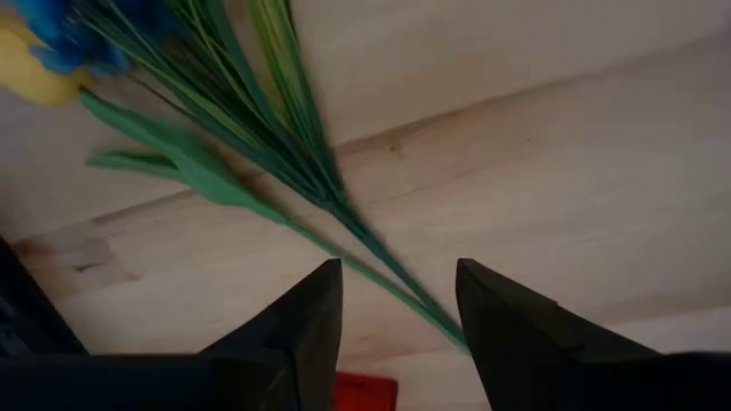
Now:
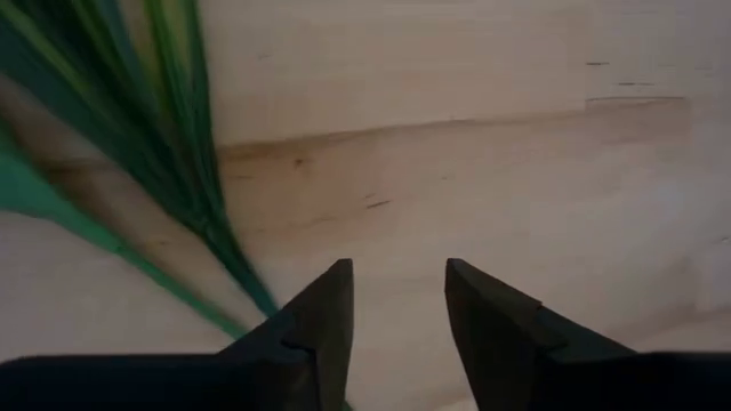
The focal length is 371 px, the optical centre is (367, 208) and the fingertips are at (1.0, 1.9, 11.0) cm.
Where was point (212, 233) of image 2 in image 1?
[336, 209]
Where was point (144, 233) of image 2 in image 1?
[299, 209]
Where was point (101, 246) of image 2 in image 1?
[275, 220]
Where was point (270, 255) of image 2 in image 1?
[379, 218]
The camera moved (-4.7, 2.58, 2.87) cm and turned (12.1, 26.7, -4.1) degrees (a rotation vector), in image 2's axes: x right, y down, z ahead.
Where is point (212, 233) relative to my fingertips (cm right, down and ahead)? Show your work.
In image 1: (336, 209)
Lens distortion: small
Without the rotation = (336, 209) rotated by (-12.1, -26.7, 4.1) degrees = (133, 287)
Parallax in x = 133 - 212 = -79 px
Pixels from centre = 133 - 367 = -234 px
Depth = (focal length * move right - pixels from centre * move ahead) / parallax = (371 * (-4.7) - (-234) * 2.87) / (-79) = (-1743.7 - (-671.58)) / (-79) = -1072.12 / (-79) = 13.6 cm
Right of the camera = (x - centre x) * depth / focal length = (212 - 367) * 13.6 / 371 = -5.7 cm
Down from the camera = (y - centre y) * depth / focal length = (233 - 208) * 13.6 / 371 = 0.9 cm
From the fingertips = (right, down, depth) - fingertips = (-5.7, 0.9, 13.6) - (1.0, 1.9, 11.0) = (-6.7, -1.0, 2.6) cm
Between the fingers? no
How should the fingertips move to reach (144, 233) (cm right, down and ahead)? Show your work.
In image 1: (299, 209)
Lens distortion: small
Without the rotation = (299, 209) rotated by (-12.1, -26.7, 4.1) degrees = (78, 286)
Parallax in x = 78 - 144 = -66 px
Pixels from centre = 78 - 367 = -289 px
Depth = (focal length * move right - pixels from centre * move ahead) / parallax = (371 * (-4.7) - (-289) * 2.87) / (-66) = (-1743.7 - (-829.43)) / (-66) = -914.27 / (-66) = 13.9 cm
Right of the camera = (x - centre x) * depth / focal length = (144 - 367) * 13.9 / 371 = -8.4 cm
Down from the camera = (y - centre y) * depth / focal length = (233 - 208) * 13.9 / 371 = 0.9 cm
From the fingertips = (right, down, depth) - fingertips = (-8.4, 0.9, 13.9) - (1.0, 1.9, 11.0) = (-9.4, -1.0, 2.9) cm
Between the fingers? no
